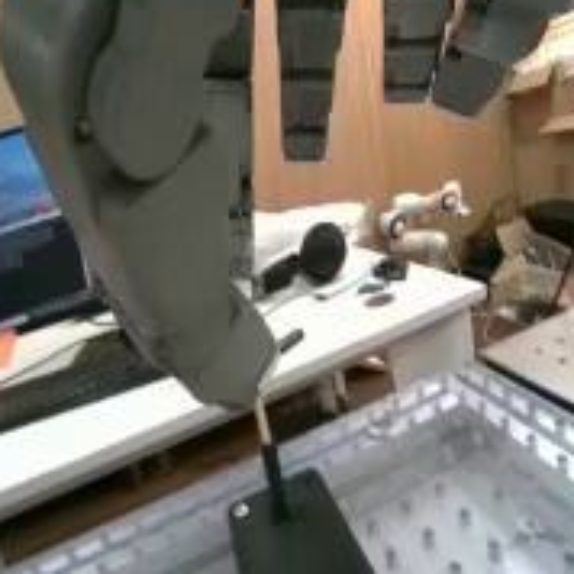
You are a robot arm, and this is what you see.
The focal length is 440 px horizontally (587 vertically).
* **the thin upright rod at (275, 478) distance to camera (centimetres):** 29.7
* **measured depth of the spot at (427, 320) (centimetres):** 73.7
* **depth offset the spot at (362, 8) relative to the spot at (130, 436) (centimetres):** 209.9
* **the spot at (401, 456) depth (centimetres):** 33.3
